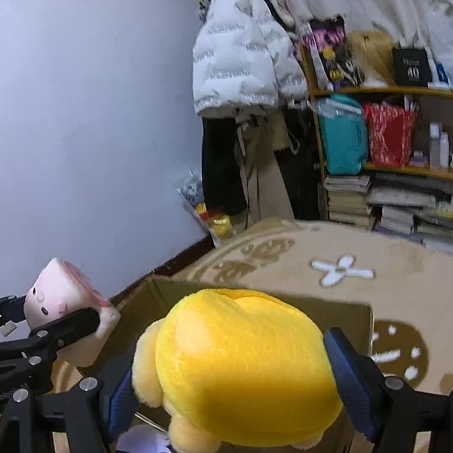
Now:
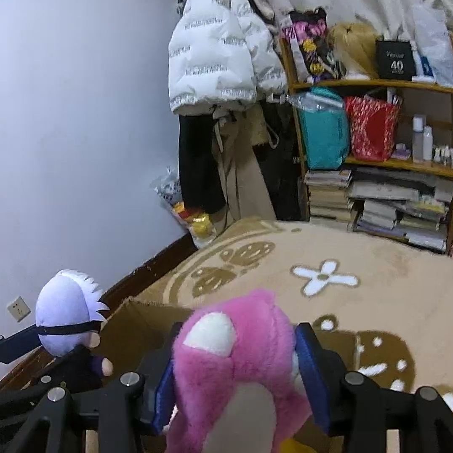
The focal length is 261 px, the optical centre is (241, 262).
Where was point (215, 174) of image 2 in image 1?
[237, 176]
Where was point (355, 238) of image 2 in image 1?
[372, 236]
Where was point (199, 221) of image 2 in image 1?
[220, 223]
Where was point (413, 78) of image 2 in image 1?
[429, 85]
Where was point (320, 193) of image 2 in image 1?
[339, 198]
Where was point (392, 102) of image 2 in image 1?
[409, 109]
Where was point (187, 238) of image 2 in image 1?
[208, 239]
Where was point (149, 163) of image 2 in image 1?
[172, 165]
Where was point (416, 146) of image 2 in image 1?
[433, 153]
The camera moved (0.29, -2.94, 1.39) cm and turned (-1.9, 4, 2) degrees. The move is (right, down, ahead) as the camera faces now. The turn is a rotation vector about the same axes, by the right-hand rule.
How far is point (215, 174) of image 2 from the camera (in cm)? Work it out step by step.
In image 1: (237, 176)
Lens distortion: small
Without the rotation = (237, 176) rotated by (1.9, -4, -2) degrees = (215, 166)
Parallax in y = 166 - 174 = -8 px, too small to triangulate
Estimated depth: about 105.7 cm
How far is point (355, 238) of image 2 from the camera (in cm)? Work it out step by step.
In image 1: (372, 236)
Lens distortion: too large to triangulate
Estimated depth: about 47.8 cm
